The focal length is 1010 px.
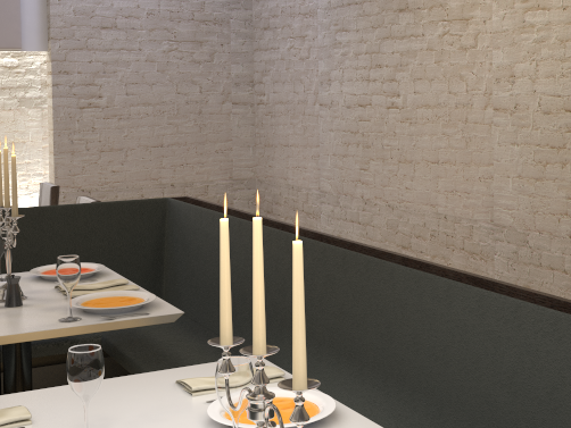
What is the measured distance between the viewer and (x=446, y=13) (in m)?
6.82

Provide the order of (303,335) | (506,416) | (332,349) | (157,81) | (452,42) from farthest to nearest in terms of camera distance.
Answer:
(157,81)
(452,42)
(332,349)
(506,416)
(303,335)

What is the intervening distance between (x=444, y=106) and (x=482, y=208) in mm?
811

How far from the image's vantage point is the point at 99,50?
30.6 ft

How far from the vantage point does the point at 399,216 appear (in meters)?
7.60

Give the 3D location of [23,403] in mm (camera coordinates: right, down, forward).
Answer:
(-688, 497, 2802)

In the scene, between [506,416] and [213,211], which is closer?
[506,416]

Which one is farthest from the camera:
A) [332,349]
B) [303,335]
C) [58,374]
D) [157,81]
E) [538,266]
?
[157,81]

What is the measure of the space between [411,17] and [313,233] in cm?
345

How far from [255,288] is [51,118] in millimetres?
7823

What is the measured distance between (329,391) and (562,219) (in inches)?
105

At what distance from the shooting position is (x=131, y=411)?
2.70 m

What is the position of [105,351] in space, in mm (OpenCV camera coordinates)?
(-822, 626, 4812)

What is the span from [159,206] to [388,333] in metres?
2.37

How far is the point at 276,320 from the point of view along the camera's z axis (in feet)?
13.7

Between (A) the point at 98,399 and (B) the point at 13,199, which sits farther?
(B) the point at 13,199

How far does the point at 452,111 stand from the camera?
22.5 ft

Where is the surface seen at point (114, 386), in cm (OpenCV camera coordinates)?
(-47, 48, 292)

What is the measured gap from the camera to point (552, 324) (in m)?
2.61

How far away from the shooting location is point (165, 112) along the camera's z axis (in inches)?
380

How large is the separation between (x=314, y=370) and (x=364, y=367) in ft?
1.28

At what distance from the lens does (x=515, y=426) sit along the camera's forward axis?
2751 mm

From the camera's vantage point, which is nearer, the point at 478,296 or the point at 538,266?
the point at 478,296
